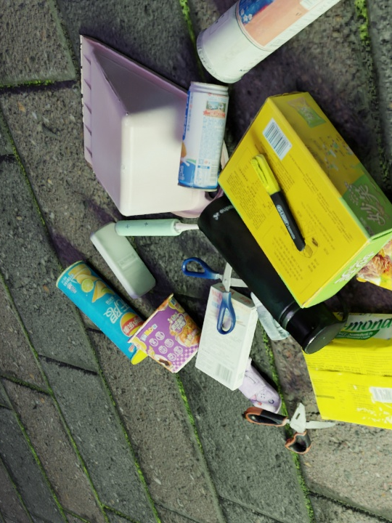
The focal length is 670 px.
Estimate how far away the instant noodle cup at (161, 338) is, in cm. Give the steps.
Edge pixels: (187, 313), (148, 356)
Actual span parallel to the image plane: about 9.8 cm
Apparent span = sqrt((187 - 148)^2 + (356 - 313)^2) = 58 px
Depth = focal length * actual span / apparent span = 670 * 9.8 / 58 = 113.2 cm
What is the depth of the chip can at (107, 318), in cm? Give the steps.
Edge pixels: (64, 270), (147, 355)
Actual span parallel to the image plane: about 21.9 cm
Apparent span = sqrt((147 - 64)^2 + (355 - 270)^2) = 119 px
Depth = focal length * actual span / apparent span = 670 * 21.9 / 119 = 123.3 cm
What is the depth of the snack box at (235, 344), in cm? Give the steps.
Edge pixels: (238, 292), (220, 383)
Actual span parallel to the image plane: about 14.8 cm
Apparent span = sqrt((238 - 220)^2 + (383 - 292)^2) = 93 px
Depth = focal length * actual span / apparent span = 670 * 14.8 / 93 = 106.6 cm
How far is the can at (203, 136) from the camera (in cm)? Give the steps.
Edge pixels: (210, 83), (197, 189)
Actual span parallel to the image plane: about 13.8 cm
Apparent span = sqrt((210 - 197)^2 + (189 - 83)^2) = 107 px
Depth = focal length * actual span / apparent span = 670 * 13.8 / 107 = 86.4 cm
